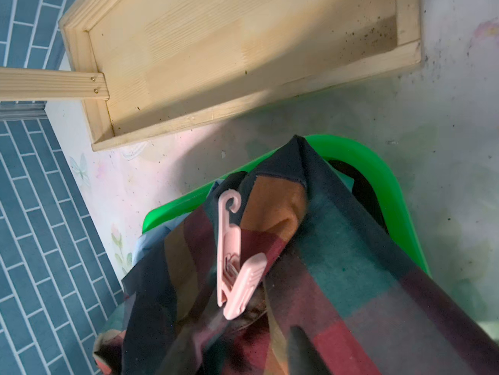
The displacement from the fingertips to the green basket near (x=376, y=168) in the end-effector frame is 10.8 cm right, 1.3 cm up and 12.4 cm forward.
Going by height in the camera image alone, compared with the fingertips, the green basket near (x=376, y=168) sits higher.
